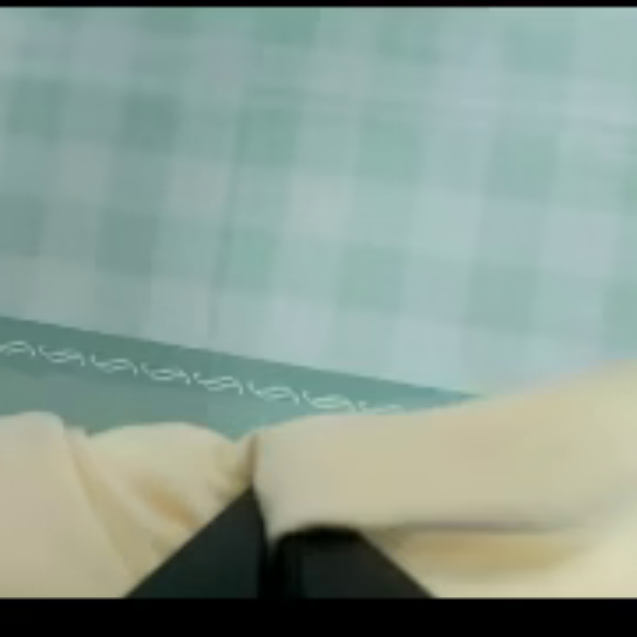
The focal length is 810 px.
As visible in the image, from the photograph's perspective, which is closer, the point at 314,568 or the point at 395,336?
the point at 314,568

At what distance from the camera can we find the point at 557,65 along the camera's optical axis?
517mm

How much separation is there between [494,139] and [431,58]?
0.217ft

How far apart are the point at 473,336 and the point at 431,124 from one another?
0.135 metres

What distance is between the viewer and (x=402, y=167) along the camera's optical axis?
0.509 metres

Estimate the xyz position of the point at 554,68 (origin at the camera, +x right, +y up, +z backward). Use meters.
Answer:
(0.145, 0.154, -0.516)

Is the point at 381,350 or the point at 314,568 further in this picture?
the point at 381,350

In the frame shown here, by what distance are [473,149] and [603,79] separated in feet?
0.296

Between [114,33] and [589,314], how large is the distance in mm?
349

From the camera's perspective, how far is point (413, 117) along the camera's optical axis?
51.4cm

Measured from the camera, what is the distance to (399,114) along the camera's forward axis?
51.5 cm

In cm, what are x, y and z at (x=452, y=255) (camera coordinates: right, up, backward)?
(8.1, 3.9, -50.1)

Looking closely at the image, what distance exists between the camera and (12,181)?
514 millimetres

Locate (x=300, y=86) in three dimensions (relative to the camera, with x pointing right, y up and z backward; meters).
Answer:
(-0.011, 0.147, -0.518)

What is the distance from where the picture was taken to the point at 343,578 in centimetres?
13.8

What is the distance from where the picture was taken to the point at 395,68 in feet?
1.705

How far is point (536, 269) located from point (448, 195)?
0.228 feet

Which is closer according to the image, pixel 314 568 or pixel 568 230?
pixel 314 568

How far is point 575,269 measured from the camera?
49.8 cm

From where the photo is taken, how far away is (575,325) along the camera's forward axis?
1.621ft

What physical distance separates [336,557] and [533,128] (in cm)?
41.7
